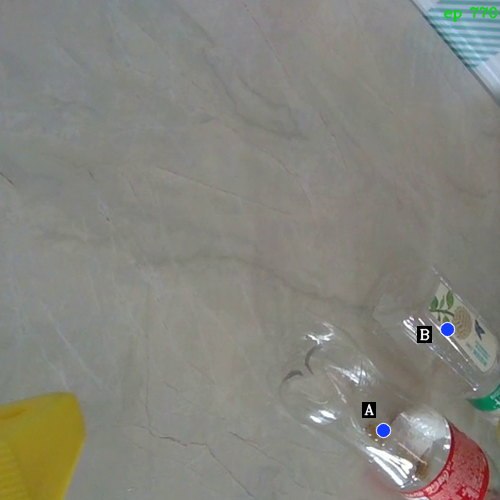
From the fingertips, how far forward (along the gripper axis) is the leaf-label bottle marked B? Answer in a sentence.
Ignoring sideways offset, the leaf-label bottle marked B is ahead of the fingertips along the tool axis by 17.2 cm.
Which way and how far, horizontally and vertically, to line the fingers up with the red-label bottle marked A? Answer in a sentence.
To face the red-label bottle marked A head-on, the hand should translate 7.4 cm right and 18.9 cm down.
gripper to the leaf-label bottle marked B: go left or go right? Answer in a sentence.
To bring the tool in line with the leaf-label bottle marked B, nudge it right.
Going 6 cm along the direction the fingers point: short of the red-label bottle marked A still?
yes
